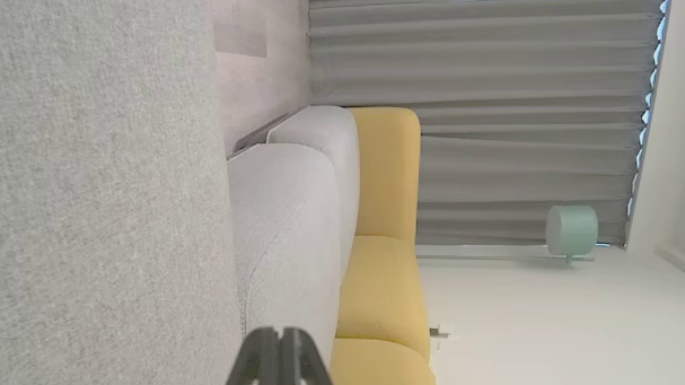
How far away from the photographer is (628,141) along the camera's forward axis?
11.848ft

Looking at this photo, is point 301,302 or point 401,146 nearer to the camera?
point 301,302

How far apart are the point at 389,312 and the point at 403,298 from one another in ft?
0.493

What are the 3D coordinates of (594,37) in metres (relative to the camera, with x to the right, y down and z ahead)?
(1.404, -0.847, 3.496)

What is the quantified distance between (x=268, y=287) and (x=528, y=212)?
3270mm

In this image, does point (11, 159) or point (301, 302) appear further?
point (301, 302)

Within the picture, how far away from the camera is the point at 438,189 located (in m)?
3.713

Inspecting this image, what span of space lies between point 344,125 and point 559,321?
1351 millimetres

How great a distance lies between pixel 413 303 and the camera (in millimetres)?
2024

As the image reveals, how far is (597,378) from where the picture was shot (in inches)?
83.62

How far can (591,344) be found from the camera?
2.395 metres

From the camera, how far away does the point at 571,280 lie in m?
3.187

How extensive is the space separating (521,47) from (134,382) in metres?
3.596

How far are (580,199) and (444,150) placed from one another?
906 millimetres

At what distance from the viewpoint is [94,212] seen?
0.196 metres

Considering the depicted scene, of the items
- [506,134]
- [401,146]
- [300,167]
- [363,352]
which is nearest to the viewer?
[300,167]

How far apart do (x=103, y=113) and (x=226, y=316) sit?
183mm

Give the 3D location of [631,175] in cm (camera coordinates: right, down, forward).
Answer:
(174.9, -8.4, 365.3)

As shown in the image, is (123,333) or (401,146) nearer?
(123,333)

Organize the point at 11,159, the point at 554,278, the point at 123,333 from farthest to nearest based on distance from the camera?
1. the point at 554,278
2. the point at 123,333
3. the point at 11,159

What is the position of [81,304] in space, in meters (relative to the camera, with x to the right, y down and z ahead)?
(-0.092, 0.038, 0.183)

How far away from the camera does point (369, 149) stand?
2855 millimetres

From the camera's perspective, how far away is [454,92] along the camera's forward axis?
11.792 ft
